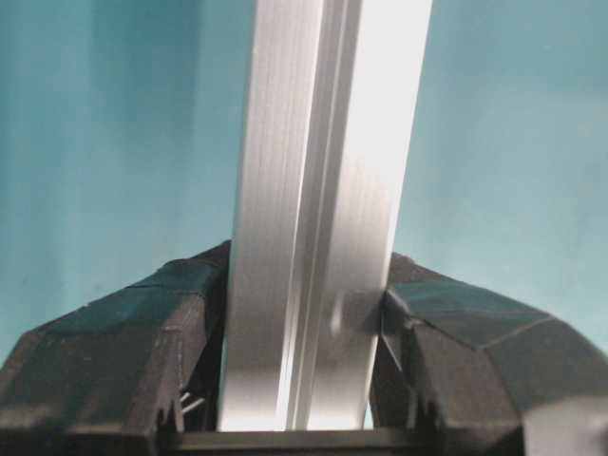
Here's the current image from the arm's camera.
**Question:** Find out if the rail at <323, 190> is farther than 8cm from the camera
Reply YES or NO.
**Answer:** YES

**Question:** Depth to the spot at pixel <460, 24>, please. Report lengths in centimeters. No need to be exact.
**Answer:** About 31cm.

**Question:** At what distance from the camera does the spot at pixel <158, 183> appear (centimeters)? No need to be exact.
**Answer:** About 33cm.

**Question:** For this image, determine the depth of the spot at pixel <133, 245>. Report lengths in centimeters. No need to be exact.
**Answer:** I'd say 34cm.

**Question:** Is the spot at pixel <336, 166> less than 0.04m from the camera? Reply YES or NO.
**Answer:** NO

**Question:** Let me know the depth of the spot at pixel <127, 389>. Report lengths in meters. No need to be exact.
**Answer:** Approximately 0.07m.

